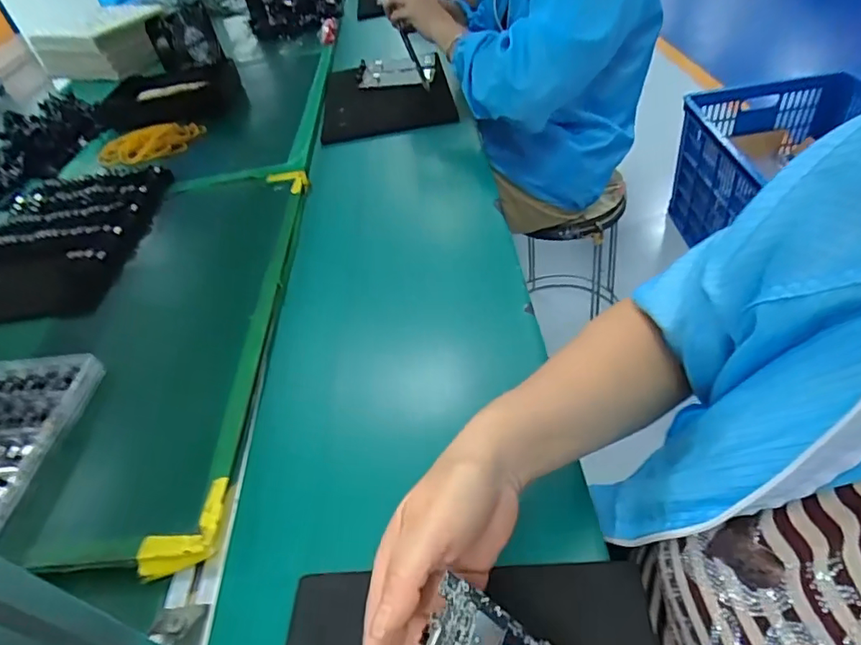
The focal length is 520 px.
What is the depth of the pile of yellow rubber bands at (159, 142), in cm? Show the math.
Edge pixels: (98, 158), (206, 129)
True size ≈ 21.1 cm
Apparent size = √((206 - 98)² + (158 - 129)²) = 112 px
Distance from the camera = focal length × true size / apparent size = 520 × 21.1 / 112 = 98.0 cm
